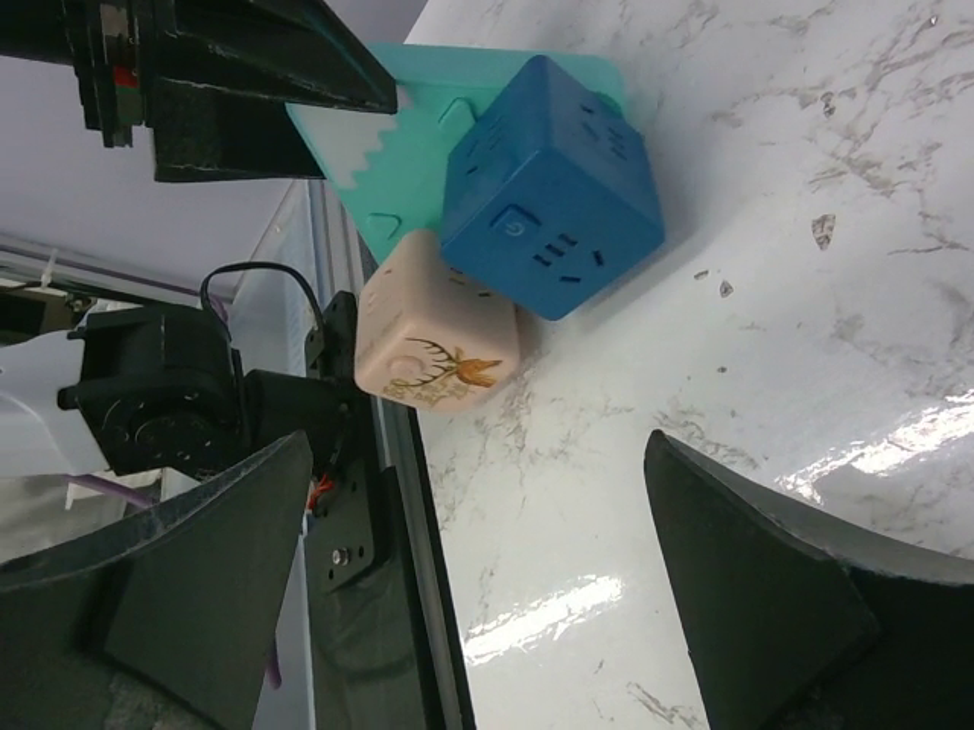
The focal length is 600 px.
If the column index for the blue socket cube at [553, 213] were accidentally copied from the teal socket block at [384, 163], would it be too small or too large, with columns numbered left to right?
Too small.
To line the blue socket cube at [553, 213] up vertically with the teal socket block at [384, 163] in the picture, must the blue socket cube at [553, 213] slide to the left?
Yes.
